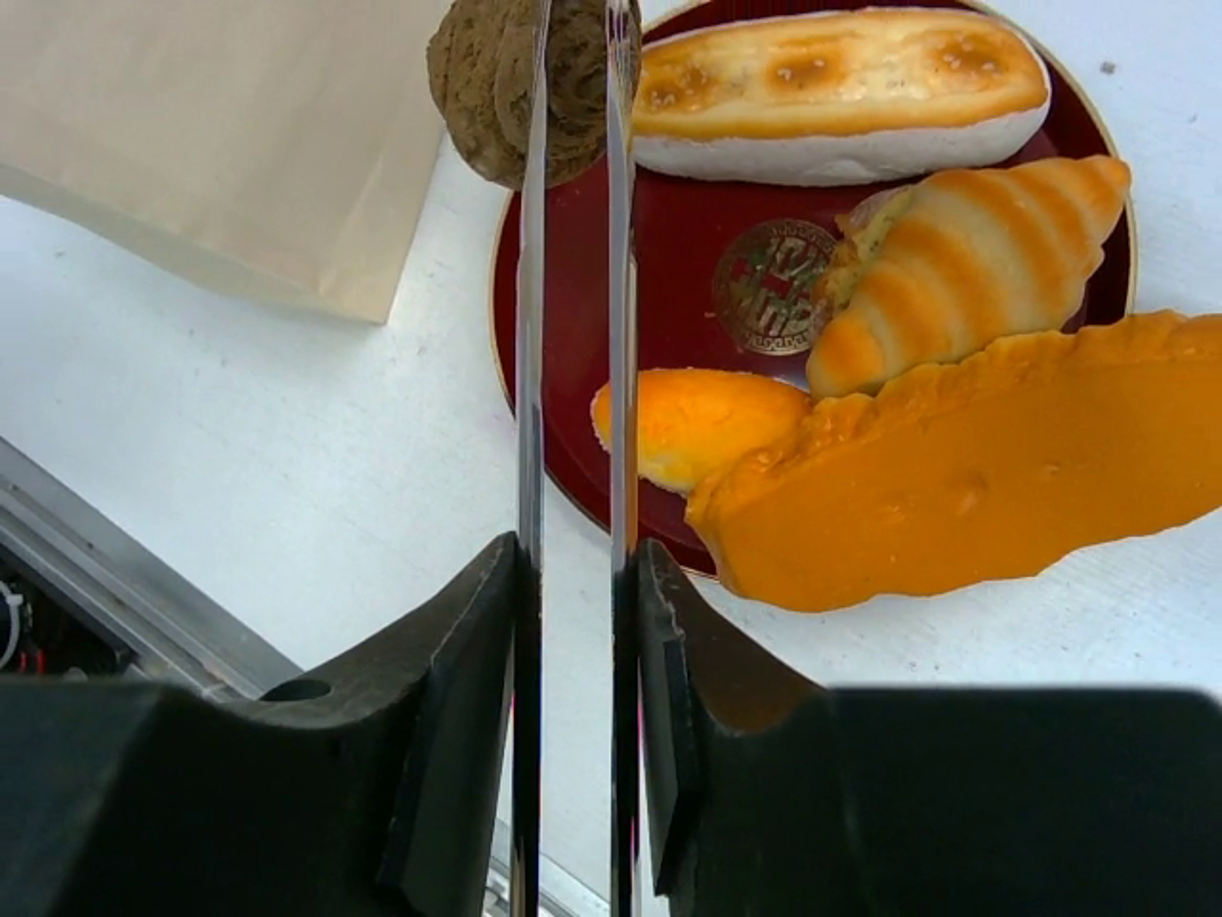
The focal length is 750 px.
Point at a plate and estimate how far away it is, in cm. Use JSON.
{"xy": [701, 230], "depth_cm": 39.3}
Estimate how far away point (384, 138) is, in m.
0.391
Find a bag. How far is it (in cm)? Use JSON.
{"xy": [243, 142], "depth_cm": 30.5}
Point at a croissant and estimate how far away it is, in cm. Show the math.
Location: (951, 262)
Edges: (933, 175), (991, 341)
Span in pixels = sqrt((991 - 933)^2 + (341 - 175)^2) = 176 px
Actual span: about 7.3 cm
Distance = focal length * actual span / span in pixels = 750 * 7.3 / 176 = 31.1 cm
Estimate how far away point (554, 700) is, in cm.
40.5
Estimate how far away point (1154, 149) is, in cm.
34.0
